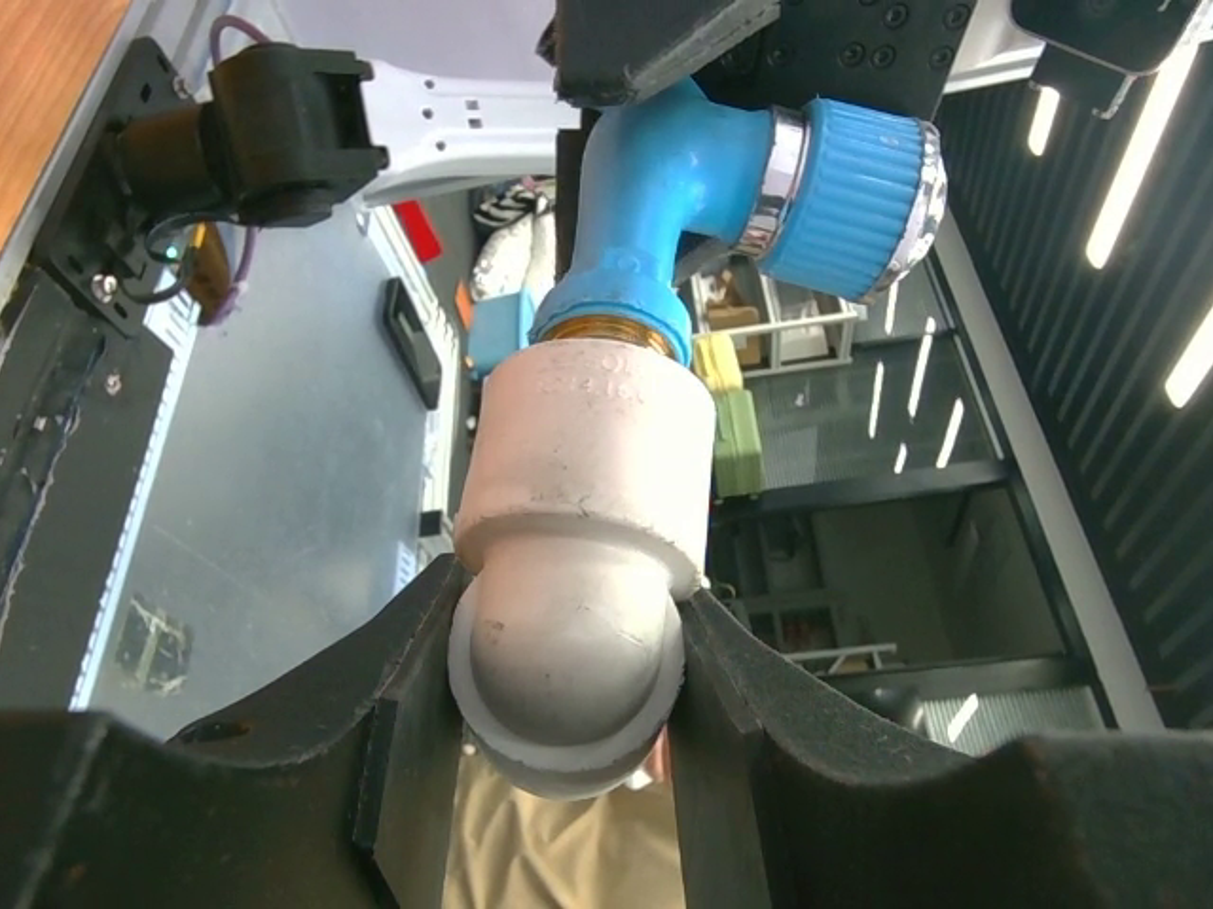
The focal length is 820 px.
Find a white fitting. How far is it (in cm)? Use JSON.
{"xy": [584, 512], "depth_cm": 10.6}
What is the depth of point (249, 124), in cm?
41.3
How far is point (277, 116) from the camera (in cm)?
41.2
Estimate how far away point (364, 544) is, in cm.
73.1
